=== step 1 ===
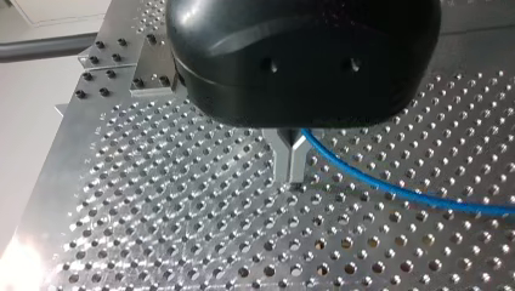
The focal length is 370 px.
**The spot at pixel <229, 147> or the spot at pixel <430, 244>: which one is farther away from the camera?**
Looks like the spot at pixel <229, 147>.

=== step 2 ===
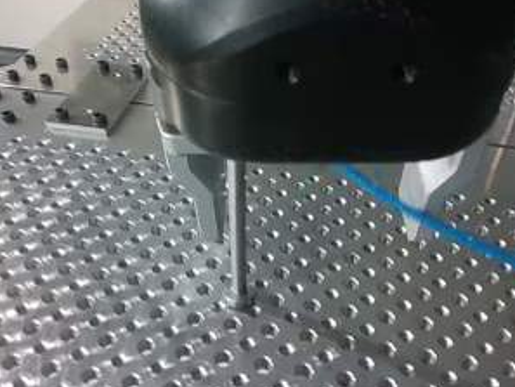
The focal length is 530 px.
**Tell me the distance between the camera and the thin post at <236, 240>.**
Its depth is about 25.8 centimetres.

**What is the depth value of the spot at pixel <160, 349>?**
Around 26.5 centimetres.

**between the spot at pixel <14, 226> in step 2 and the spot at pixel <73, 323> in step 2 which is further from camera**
It would be the spot at pixel <14, 226> in step 2.

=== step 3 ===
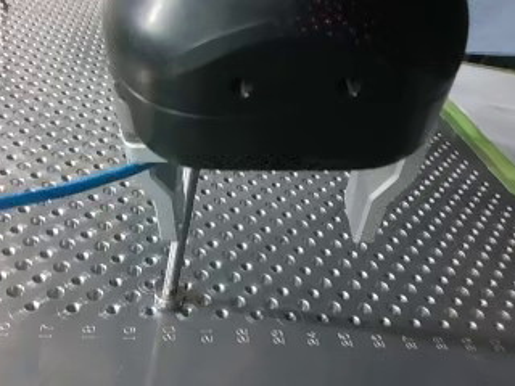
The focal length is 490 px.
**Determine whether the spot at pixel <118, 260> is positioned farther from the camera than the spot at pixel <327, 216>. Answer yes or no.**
no

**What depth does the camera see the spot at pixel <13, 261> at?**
26.6 centimetres, roughly.

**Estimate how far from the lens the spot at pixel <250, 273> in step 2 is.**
Depth: 30.3 centimetres.

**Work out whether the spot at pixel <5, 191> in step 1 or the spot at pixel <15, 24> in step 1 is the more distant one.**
The spot at pixel <15, 24> in step 1 is further away.

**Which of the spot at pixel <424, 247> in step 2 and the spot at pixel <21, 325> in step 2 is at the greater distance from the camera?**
The spot at pixel <424, 247> in step 2 is deeper.

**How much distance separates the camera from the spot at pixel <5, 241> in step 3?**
Its depth is about 27.6 centimetres.

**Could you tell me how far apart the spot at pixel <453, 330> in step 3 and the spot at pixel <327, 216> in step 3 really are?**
Just about 11.8 centimetres.

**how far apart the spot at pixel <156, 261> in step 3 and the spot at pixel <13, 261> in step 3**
Just about 8.0 centimetres.

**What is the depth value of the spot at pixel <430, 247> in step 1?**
Roughly 27.7 centimetres.

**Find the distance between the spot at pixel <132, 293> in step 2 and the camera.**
It's about 29.2 centimetres away.

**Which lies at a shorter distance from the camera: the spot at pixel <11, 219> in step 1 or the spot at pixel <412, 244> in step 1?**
Should be the spot at pixel <412, 244> in step 1.

